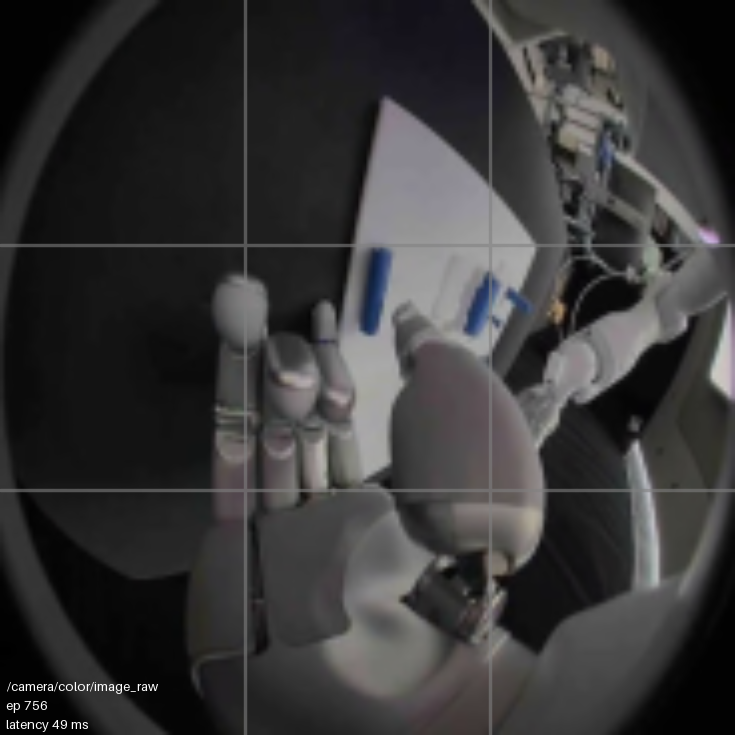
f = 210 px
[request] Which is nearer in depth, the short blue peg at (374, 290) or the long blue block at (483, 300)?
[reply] The short blue peg.
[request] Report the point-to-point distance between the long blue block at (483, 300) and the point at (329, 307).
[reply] ~166 mm.
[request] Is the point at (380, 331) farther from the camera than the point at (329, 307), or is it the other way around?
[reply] The point at (380, 331).
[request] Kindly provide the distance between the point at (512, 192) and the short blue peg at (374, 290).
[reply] ~222 mm.
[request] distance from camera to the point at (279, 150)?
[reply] ~75 mm.
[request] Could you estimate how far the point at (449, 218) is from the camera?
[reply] ~149 mm.
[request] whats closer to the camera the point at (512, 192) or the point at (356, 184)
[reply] The point at (356, 184).
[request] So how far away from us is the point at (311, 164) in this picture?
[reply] ~86 mm.
